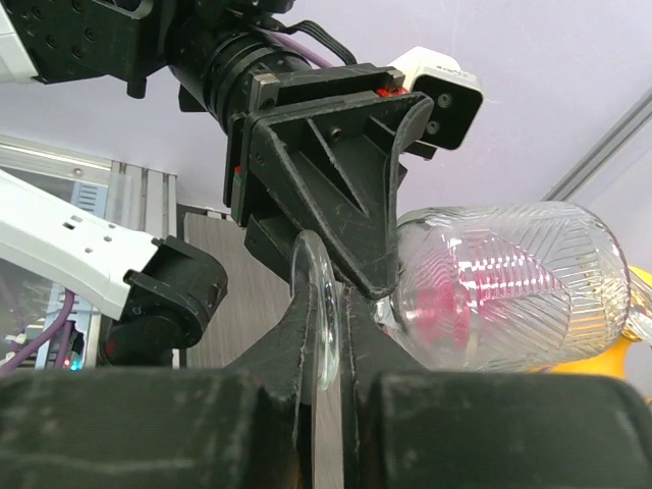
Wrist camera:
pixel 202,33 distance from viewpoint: 0.237 m.
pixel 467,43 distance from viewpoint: 0.624 m.
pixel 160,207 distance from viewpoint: 0.613 m.
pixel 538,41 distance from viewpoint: 0.644 m.
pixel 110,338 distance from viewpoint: 0.377 m.
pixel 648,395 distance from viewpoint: 0.715 m.
